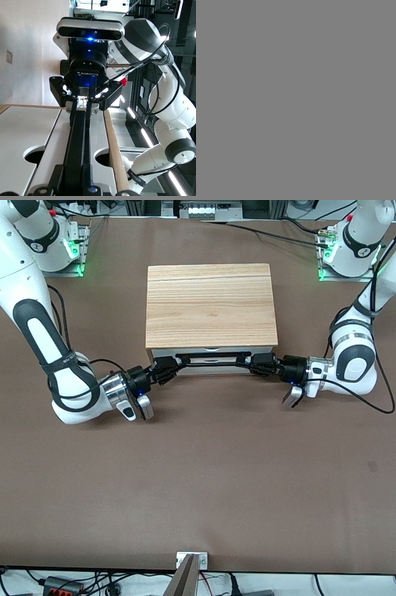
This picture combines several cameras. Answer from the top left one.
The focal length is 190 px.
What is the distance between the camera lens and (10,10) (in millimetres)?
375

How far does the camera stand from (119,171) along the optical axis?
20.0cm

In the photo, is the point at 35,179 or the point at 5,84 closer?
the point at 35,179

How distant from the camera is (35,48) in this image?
0.574 m

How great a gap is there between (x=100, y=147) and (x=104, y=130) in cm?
4.6

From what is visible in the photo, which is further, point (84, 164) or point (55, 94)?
point (55, 94)

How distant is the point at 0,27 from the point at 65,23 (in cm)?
13.1

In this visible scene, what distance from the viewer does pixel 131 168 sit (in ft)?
2.804

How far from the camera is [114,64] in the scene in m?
0.488

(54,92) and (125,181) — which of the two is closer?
(125,181)

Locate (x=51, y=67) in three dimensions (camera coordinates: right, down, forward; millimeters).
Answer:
(-202, -134, 833)

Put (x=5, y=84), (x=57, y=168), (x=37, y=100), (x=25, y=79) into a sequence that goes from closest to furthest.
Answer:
(x=57, y=168), (x=5, y=84), (x=25, y=79), (x=37, y=100)

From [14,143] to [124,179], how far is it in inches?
5.73

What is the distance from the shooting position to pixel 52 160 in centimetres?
20.8

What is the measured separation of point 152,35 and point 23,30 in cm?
31.1

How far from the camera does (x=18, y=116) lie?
31.7cm

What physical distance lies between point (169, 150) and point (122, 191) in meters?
0.597

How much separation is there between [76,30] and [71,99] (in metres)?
0.110

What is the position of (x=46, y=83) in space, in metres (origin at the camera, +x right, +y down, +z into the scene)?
(-0.203, -0.059, 0.752)

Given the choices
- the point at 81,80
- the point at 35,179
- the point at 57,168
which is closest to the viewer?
the point at 57,168

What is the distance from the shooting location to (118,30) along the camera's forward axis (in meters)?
0.307

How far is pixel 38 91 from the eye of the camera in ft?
2.076

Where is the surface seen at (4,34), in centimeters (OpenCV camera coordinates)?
(-17.6, -11.9, 35.1)
